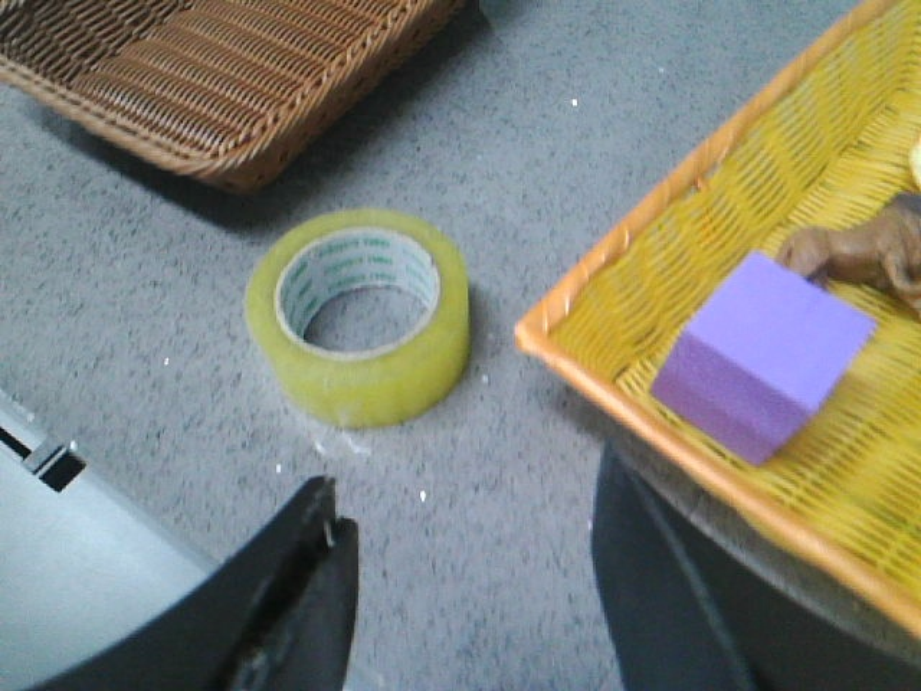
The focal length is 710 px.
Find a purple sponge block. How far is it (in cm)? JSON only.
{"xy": [763, 353], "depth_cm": 29.2}
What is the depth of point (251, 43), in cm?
52.0
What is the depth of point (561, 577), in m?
0.317
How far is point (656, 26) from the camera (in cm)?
53.8
